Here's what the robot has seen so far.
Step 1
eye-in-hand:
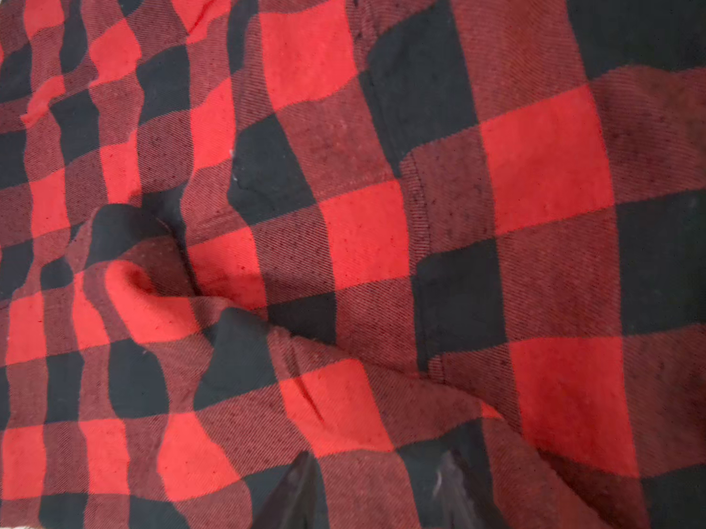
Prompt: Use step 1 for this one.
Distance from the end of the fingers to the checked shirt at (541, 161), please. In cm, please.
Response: about 10.9 cm

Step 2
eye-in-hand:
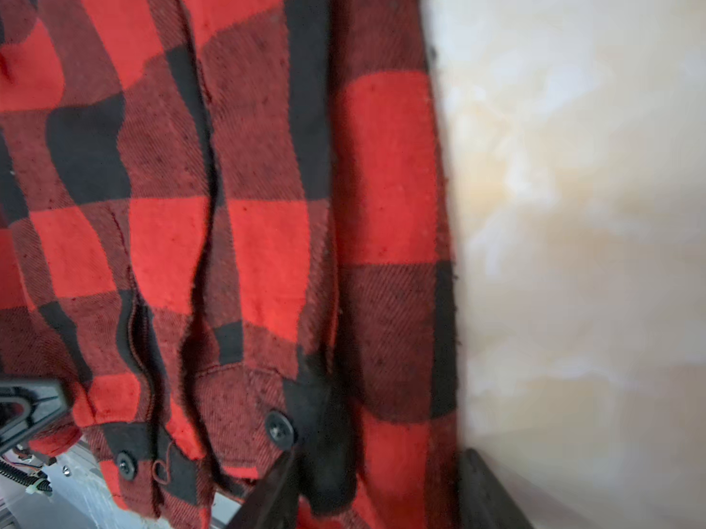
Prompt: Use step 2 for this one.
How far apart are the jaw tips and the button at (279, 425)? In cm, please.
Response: about 3.0 cm

